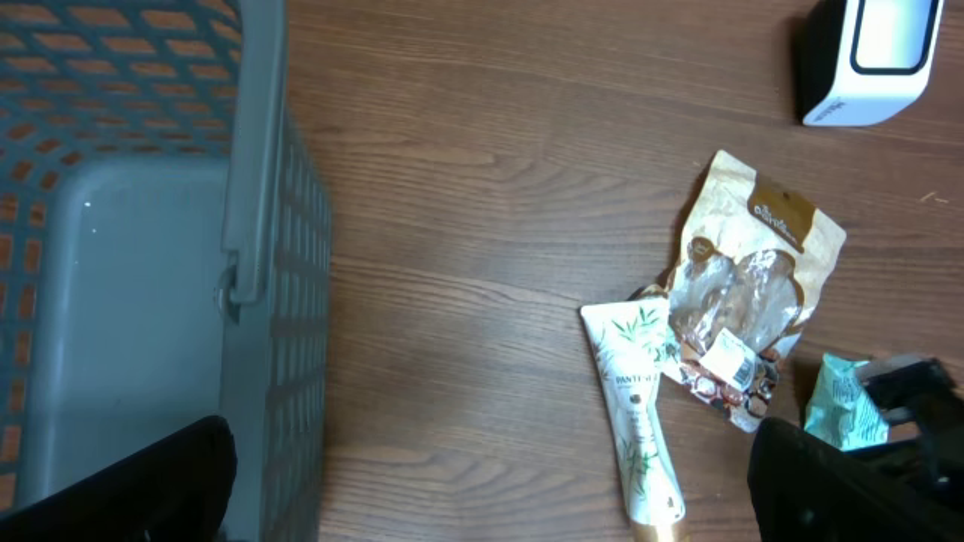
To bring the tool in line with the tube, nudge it right.
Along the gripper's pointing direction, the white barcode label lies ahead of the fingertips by 0.286 meters.
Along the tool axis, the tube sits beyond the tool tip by 0.289 meters.
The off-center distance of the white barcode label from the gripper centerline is 0.219 meters to the right.
